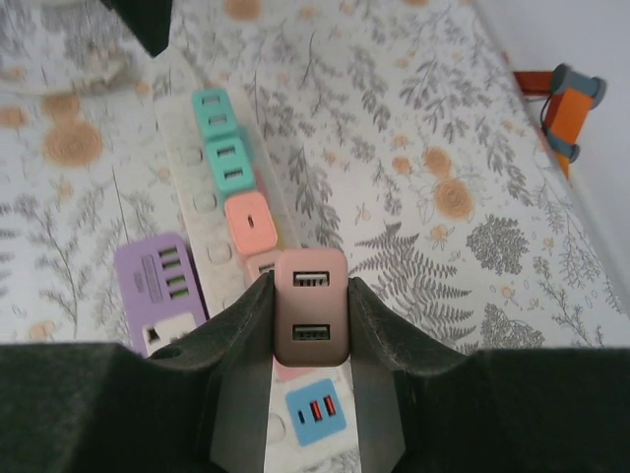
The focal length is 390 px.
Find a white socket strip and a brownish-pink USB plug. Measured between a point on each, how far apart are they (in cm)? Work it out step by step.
White socket strip: pixel (205, 202), depth ≈ 29.3 cm
Brownish-pink USB plug: pixel (310, 319), depth ≈ 12.6 cm
Difference across the image ≈ 9.8 cm
Depth difference = 29.3 - 12.6 = 16.7 cm
Total distance = sqrt(difference across the image^2 + depth difference^2) = sqrt(9.8^2 + 16.7^2) = 19.4 cm
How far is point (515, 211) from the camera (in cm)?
37.6
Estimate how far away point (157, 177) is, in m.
0.33
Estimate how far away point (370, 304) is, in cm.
11.0
